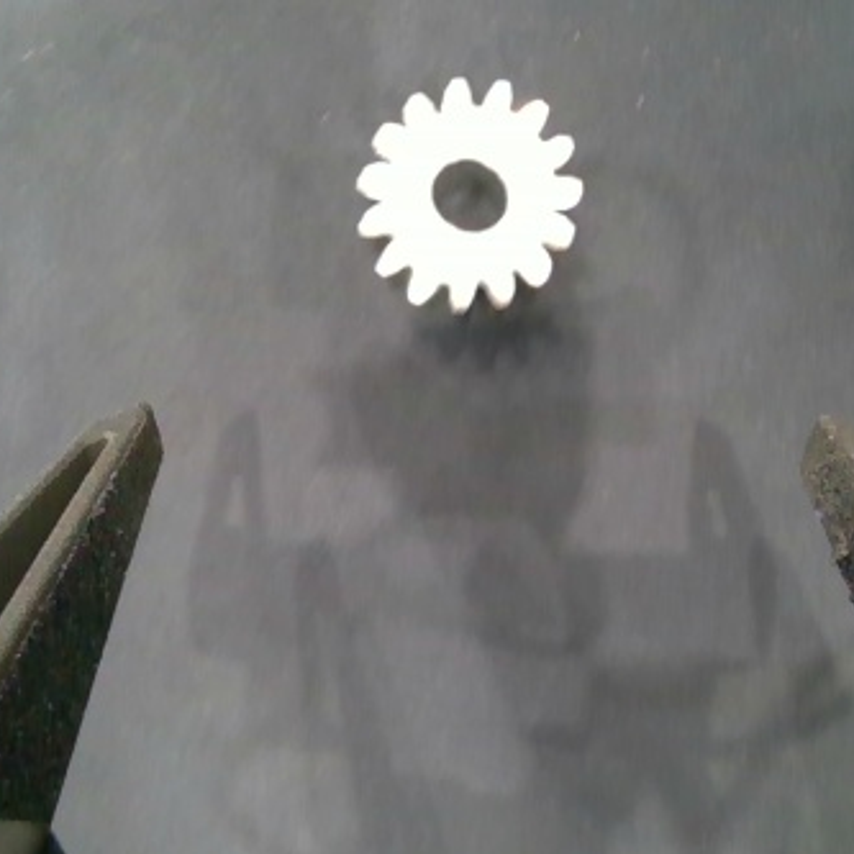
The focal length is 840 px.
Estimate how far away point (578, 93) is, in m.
0.18
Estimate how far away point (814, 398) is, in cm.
18.8
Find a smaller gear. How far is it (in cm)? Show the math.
Location: (468, 191)
Opposite edges: (463, 80), (475, 293)
Apparent size = √((475 − 463)² + (293 − 80)²) = 213 px
Actual size ≈ 4.0 cm
Depth = focal length × actual size / apparent size = 840 × 4.0 / 213 = 15.8 cm
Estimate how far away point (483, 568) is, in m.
0.19
